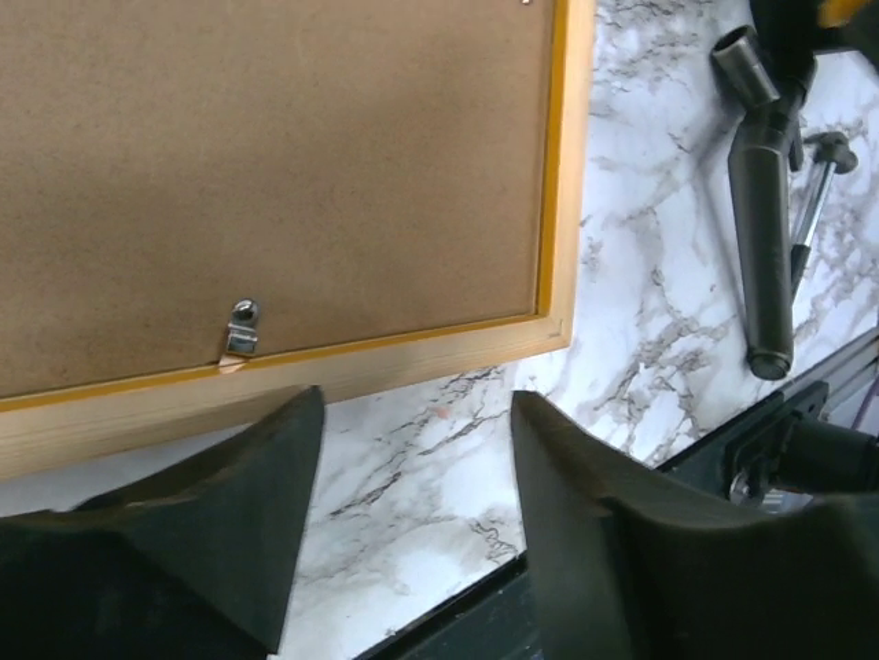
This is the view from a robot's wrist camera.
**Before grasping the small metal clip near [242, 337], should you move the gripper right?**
no

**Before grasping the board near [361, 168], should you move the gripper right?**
no

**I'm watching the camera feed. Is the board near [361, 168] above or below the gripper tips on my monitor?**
In the photo, the board near [361, 168] is above the gripper tips.

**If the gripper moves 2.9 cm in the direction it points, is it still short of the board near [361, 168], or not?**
yes

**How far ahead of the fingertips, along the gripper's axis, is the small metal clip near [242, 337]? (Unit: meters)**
It's 0.010 m.

